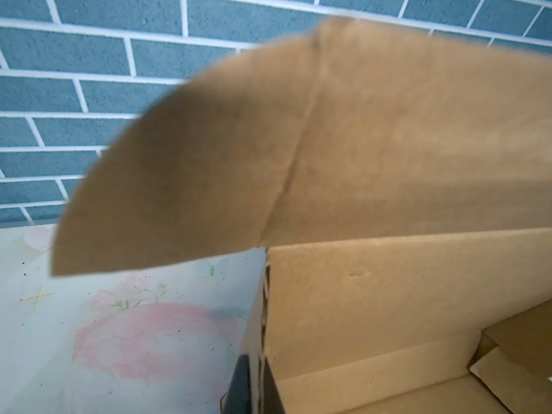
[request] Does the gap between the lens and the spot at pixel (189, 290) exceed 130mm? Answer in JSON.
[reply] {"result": true}
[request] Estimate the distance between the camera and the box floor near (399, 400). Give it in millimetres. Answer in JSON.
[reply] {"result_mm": 242}
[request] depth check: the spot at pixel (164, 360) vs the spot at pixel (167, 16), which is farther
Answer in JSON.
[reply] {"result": "spot at pixel (167, 16)"}
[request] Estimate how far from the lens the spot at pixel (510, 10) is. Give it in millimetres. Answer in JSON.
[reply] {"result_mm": 420}
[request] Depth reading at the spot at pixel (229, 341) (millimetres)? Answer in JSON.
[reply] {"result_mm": 245}
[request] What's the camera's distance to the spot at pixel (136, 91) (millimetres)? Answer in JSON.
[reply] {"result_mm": 295}
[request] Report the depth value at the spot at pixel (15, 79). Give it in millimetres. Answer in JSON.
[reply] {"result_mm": 245}
